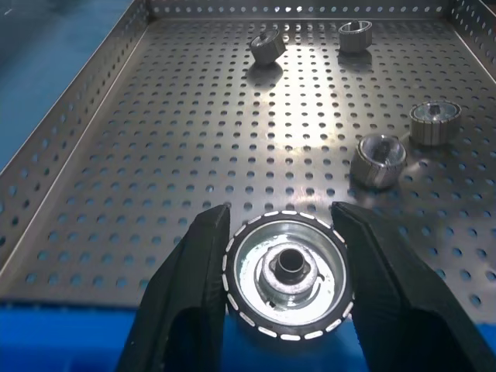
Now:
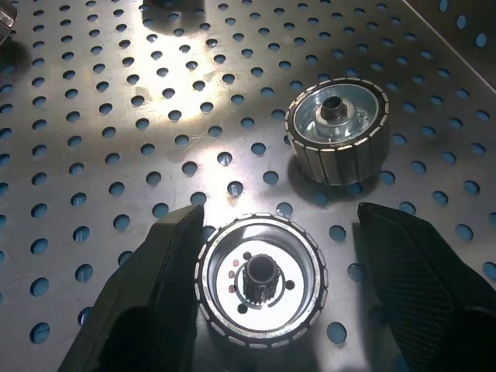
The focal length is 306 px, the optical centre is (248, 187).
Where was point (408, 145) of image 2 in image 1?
[468, 147]
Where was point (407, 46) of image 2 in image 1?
[484, 104]
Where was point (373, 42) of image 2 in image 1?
[463, 99]
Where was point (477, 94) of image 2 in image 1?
out of view
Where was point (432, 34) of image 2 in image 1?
out of view
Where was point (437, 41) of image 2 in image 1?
out of view
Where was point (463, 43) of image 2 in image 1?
out of view
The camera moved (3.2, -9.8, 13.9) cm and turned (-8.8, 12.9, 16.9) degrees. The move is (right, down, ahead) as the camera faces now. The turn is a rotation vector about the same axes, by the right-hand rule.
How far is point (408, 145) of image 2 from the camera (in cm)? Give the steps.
In image 1: (468, 147)
Lens distortion: small
Corrected for the turn = (468, 147) rotated by (8.8, -12.9, -16.9) degrees = (359, 57)
Disparity in y = 57 - 145 = -88 px
Pixels from centre = 57 - 187 = -130 px
Depth = (focal length · move down - pixels from centre · move ahead) / disparity = (306 · (-9.8) - (-130) · 13.9) / (-88) = (-2998.8 - (-1807)) / (-88) = -1191.8 / (-88) = 13.5 cm
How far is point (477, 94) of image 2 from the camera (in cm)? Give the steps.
In image 1: out of view, so can't triangulate
Depth by eye ≈ 14.4 cm
